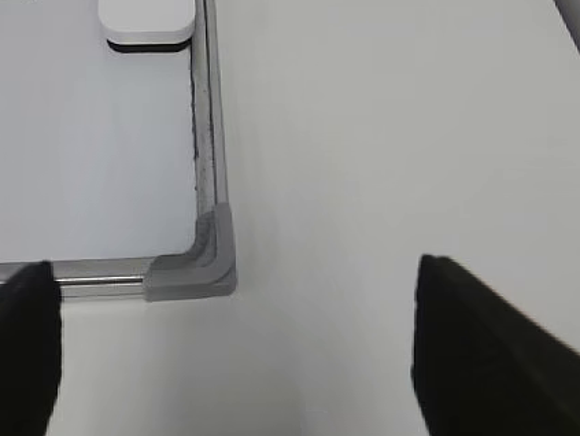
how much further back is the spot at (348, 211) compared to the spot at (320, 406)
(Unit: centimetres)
6 cm

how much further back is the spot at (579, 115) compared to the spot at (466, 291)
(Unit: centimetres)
32 cm

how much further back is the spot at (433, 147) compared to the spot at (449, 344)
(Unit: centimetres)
29 cm

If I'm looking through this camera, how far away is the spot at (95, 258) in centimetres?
33 cm

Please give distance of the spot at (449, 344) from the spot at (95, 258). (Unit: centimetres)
26 cm

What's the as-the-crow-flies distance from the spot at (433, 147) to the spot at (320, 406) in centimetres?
17 cm

